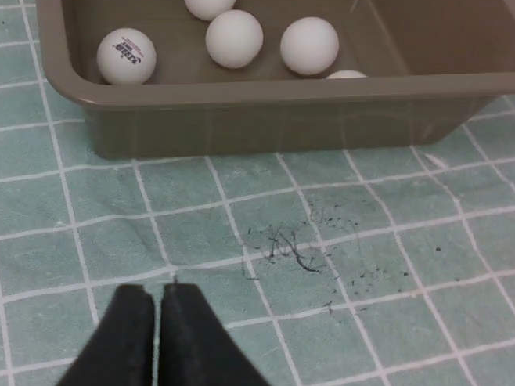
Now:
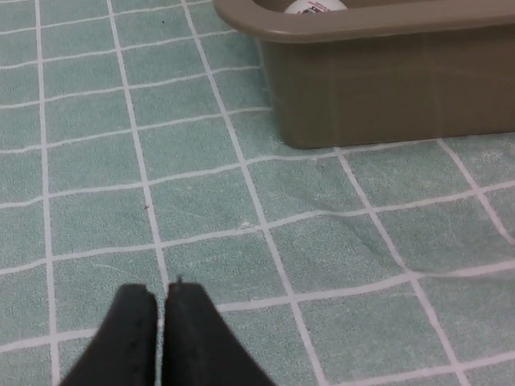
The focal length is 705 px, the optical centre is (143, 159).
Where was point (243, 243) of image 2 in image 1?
[57, 239]
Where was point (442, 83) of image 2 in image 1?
[207, 127]
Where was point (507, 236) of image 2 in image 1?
[239, 238]
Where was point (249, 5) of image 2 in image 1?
[69, 74]
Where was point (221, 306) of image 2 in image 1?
[35, 291]
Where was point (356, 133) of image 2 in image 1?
[147, 152]
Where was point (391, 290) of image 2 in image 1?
[156, 278]
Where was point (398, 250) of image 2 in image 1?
[165, 247]
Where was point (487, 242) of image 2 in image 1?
[225, 242]
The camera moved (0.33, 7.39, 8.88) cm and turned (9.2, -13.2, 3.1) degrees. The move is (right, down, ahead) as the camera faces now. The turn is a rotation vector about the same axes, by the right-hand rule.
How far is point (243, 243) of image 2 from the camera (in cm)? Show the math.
Same point in image 1: (57, 239)
Lens distortion: small
With the camera's turn undone = (57, 239) rotated by (-9.2, 13.2, -3.1) degrees = (228, 357)
Parallax in y = 357 - 243 = 114 px
Pixels from centre = 357 - 159 = 198 px
Depth = (focal length · move down - pixels from centre · move ahead) / parallax = (705 · 7.39 - 198 · 8.88) / 114 = (5209.95 - 1758.24) / 114 = 3451.71 / 114 = 30.3 cm
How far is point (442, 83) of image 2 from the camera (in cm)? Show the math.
Same point in image 1: (207, 127)
Lens distortion: small
With the camera's turn undone = (207, 127) rotated by (-9.2, 13.2, -3.1) degrees = (380, 234)
Parallax in y = 234 - 83 = 151 px
Pixels from centre = 234 - 159 = 75 px
Depth = (focal length · move down - pixels from centre · move ahead) / parallax = (705 · 7.39 - 75 · 8.88) / 151 = (5209.95 - 666) / 151 = 4543.95 / 151 = 30.1 cm
